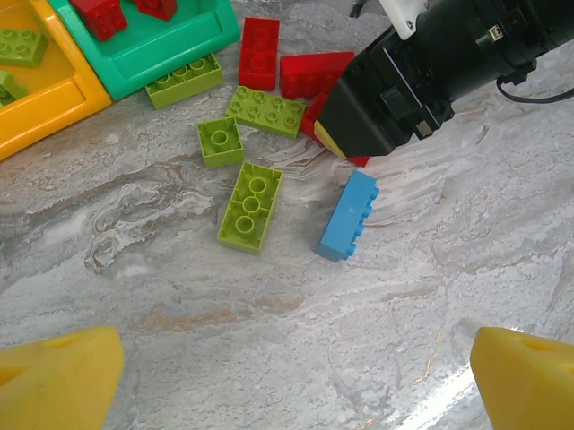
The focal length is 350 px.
1. Is the breadth of the blue lego at pixel (x=349, y=216) smaller than 1 cm? Answer yes or no.
no
2. The lime lego at pixel (x=252, y=206), length end to end? Answer in a sentence.
The span of the lime lego at pixel (x=252, y=206) along its longest direction is 7 cm.
3. How wide is the lime lego at pixel (x=252, y=206), for grasping purposes? Answer in a sentence.
A gripper closing on the lime lego at pixel (x=252, y=206) needs an opening of about 3 cm.
4. How much distance separates the camera from the lime lego at pixel (x=252, y=206)? Answer in a sentence.
Looking through the camera, the lime lego at pixel (x=252, y=206) is about 27 cm away.
5. Distance of the blue lego at pixel (x=349, y=216) from the lens? Answer in a sentence.
The camera depth at the blue lego at pixel (x=349, y=216) is 25 cm.
